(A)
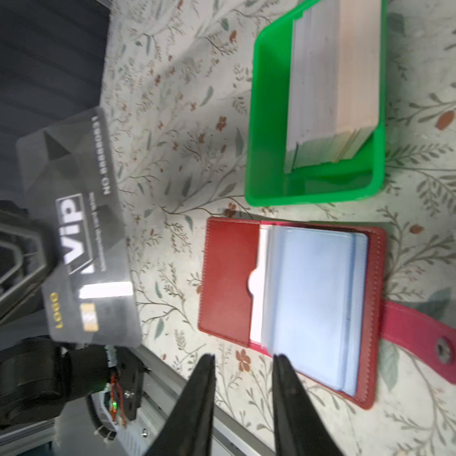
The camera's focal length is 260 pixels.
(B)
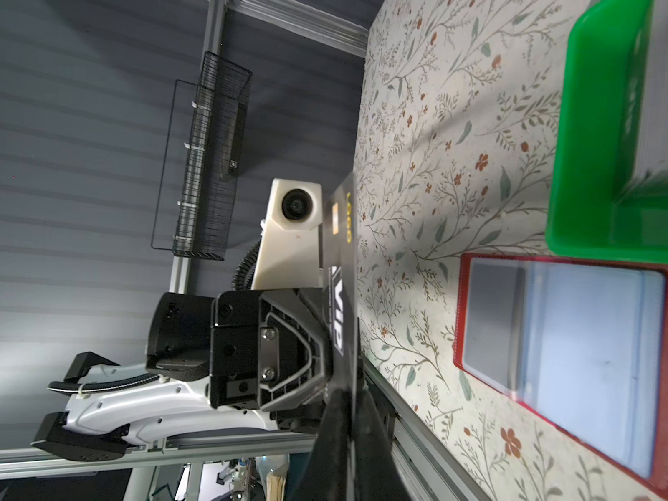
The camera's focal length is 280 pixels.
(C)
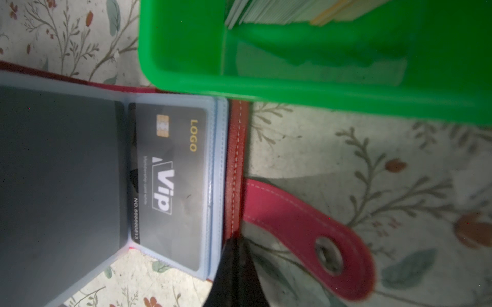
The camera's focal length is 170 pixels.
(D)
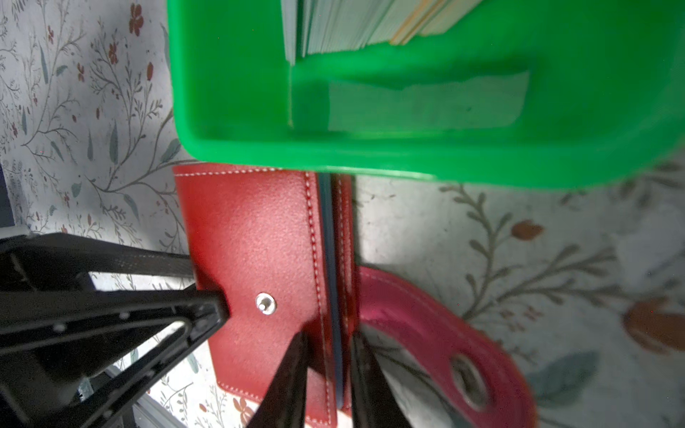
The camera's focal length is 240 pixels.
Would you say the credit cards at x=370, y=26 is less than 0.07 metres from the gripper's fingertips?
no
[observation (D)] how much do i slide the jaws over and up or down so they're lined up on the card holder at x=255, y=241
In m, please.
0.027 metres left, then 0.037 metres up
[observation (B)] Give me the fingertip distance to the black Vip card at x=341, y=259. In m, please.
0.046 metres
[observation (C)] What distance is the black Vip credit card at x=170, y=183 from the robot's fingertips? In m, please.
0.049 metres
